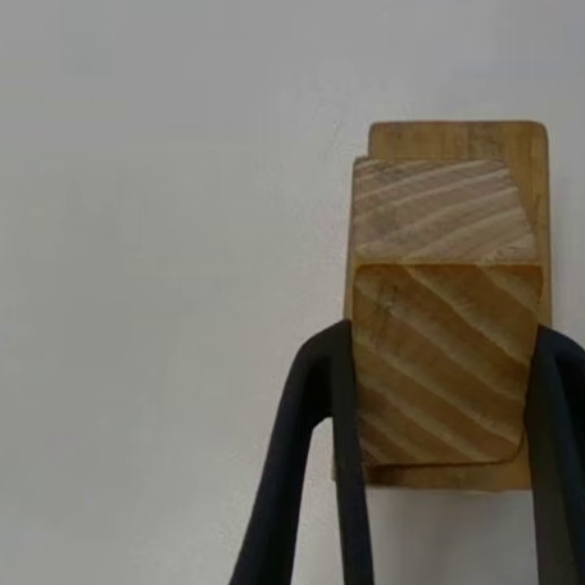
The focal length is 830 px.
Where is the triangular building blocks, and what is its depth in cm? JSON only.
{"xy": [448, 336], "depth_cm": 11.6}
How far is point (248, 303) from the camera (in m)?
0.170
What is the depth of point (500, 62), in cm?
17.6
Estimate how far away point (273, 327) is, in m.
0.169
